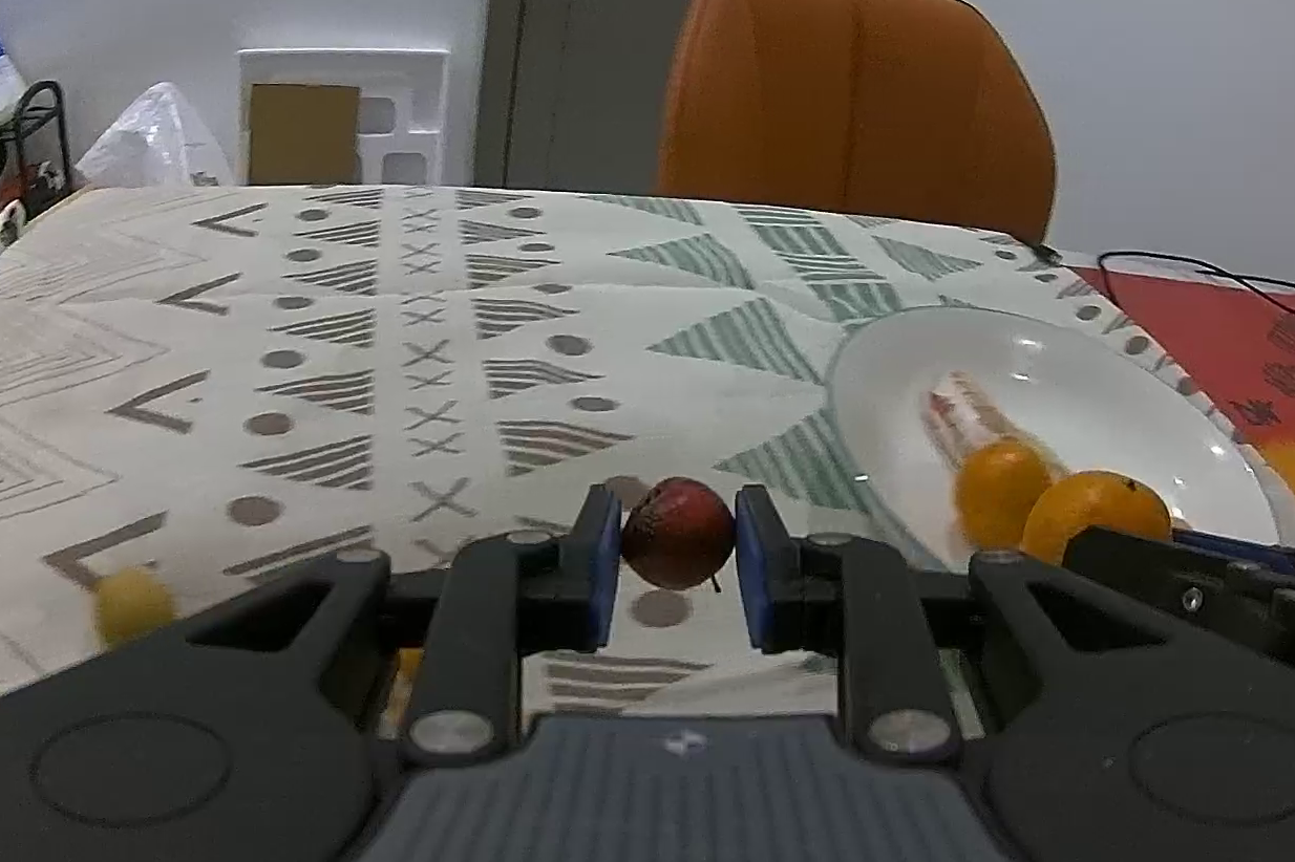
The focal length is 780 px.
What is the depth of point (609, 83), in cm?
161.0
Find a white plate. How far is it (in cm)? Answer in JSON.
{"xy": [1100, 411], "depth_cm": 33.3}
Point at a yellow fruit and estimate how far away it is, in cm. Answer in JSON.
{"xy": [1083, 500], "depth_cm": 17.4}
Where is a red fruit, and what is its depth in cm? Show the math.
Position in the image: (680, 534)
Opposite edges: (643, 578), (715, 492)
Size in pixels = √((715 − 643)² + (578 − 492)²) = 112 px
Actual size ≈ 2.0 cm
Distance = focal length × actual size ÷ size in pixels = 780 × 2.0 ÷ 112 = 13.9 cm
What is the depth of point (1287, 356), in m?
0.502
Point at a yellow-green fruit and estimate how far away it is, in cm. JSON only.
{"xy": [132, 600], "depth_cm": 16.2}
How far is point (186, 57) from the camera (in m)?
1.332
